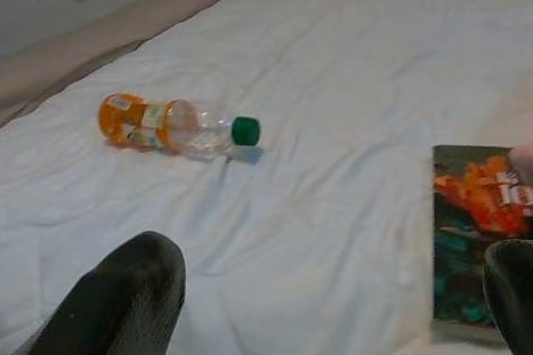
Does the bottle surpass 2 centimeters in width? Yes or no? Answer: Yes.
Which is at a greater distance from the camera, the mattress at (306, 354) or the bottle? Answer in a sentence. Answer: When the mattress at (306, 354) and the bottle are compared by camera distance, the farther is the bottle.
